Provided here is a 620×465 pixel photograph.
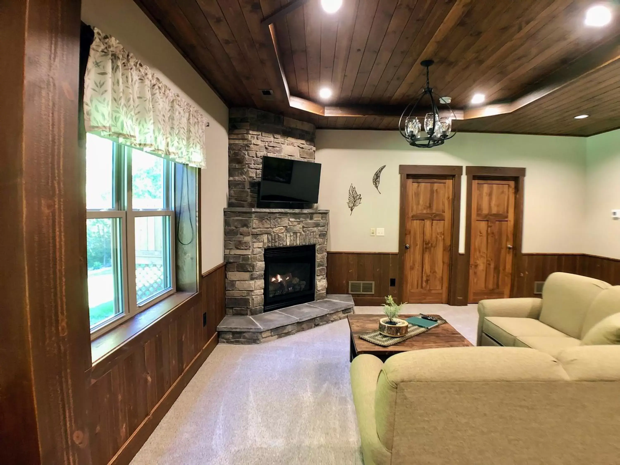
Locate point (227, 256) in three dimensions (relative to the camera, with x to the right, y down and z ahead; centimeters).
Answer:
(-93, 27, 343)

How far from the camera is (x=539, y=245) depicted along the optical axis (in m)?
4.62

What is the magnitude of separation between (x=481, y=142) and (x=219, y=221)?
3895 mm

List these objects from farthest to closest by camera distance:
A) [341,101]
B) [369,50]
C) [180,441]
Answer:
1. [341,101]
2. [369,50]
3. [180,441]

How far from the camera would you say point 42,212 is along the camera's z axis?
1.06 m

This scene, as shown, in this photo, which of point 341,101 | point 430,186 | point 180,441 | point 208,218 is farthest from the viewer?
point 430,186

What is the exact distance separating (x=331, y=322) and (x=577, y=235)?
405 cm

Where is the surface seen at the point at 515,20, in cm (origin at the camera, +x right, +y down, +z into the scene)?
(134, -139, 199)

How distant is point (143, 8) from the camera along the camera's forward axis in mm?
1772

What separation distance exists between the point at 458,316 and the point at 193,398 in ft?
11.2

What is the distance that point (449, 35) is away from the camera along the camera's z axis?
7.11 ft

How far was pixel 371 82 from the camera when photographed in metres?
3.05

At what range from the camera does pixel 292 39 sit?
227 cm

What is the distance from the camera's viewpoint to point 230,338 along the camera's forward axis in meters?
3.17

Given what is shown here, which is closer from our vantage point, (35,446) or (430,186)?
(35,446)

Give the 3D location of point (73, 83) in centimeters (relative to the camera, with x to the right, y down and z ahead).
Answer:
(-91, -57, 116)

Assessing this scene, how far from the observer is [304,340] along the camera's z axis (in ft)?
10.7

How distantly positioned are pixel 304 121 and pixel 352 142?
815 millimetres

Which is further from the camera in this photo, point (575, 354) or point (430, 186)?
point (430, 186)

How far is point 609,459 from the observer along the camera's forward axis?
1095 millimetres

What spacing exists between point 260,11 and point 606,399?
7.95 feet

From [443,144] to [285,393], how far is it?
13.0 ft
